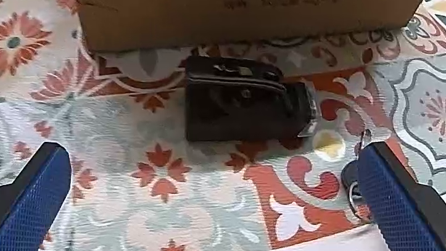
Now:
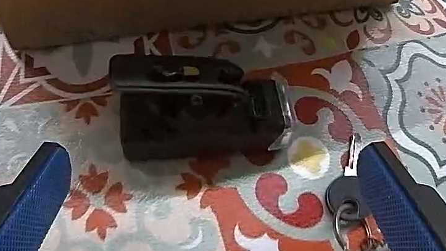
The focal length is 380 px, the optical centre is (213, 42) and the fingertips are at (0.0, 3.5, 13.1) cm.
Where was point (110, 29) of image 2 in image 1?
[173, 39]
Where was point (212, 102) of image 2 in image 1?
[259, 96]
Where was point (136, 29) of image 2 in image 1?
[194, 40]
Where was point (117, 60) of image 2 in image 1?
[191, 60]
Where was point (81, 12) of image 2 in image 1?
[152, 24]
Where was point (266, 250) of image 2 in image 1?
[294, 215]
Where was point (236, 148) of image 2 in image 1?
[272, 135]
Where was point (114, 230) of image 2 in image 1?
[175, 196]
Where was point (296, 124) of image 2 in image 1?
[319, 118]
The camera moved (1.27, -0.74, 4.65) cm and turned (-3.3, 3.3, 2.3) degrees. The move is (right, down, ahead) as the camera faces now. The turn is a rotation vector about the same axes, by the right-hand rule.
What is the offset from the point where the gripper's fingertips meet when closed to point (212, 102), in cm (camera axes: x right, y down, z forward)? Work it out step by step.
Match in image 1: (259, 96)
Lens distortion: small
With the camera's turn undone = (259, 96) rotated by (3.3, -3.3, -2.3) degrees = (238, 72)
Parallax in y = 72 - 102 = -30 px
Pixels from centre = 72 - 42 = 30 px
Depth = (focal length · move down - pixels from centre · move ahead) / parallax = (380 · (-0.74) - 30 · 4.65) / (-30) = (-281.2 - 139.5) / (-30) = -420.7 / (-30) = 14.0 cm
Right of the camera = (x - centre x) · depth / focal length = (212 - 213) · 14.0 / 380 = 0.0 cm
Down from the camera = (y - centre y) · depth / focal length = (102 - 42) · 14.0 / 380 = 2.2 cm
Offset = (right, down, depth) - fingertips = (0.0, 2.2, 14.0) - (0.0, 3.5, 13.1) = (0.0, -1.3, 0.9) cm
Between the fingers? maybe
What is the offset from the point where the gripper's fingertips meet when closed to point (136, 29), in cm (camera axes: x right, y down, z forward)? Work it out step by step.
Match in image 1: (194, 40)
Lens distortion: small
With the camera's turn undone = (194, 40) rotated by (3.3, -3.3, -2.3) degrees = (171, 19)
Parallax in x = 171 - 136 = 35 px
Pixels from centre = 171 - 213 = -42 px
Depth = (focal length · move right - pixels from centre · move ahead) / parallax = (380 · 1.27 - (-42) · 4.65) / 35 = (482.6 - (-195.3)) / 35 = 677.9 / 35 = 19.4 cm
Right of the camera = (x - centre x) · depth / focal length = (136 - 213) · 19.4 / 380 = -3.9 cm
Down from the camera = (y - centre y) · depth / focal length = (29 - 42) · 19.4 / 380 = -0.7 cm
Offset = (right, down, depth) - fingertips = (-3.9, -0.7, 19.4) - (0.0, 3.5, 13.1) = (-3.9, -4.2, 6.3) cm
Between the fingers? no
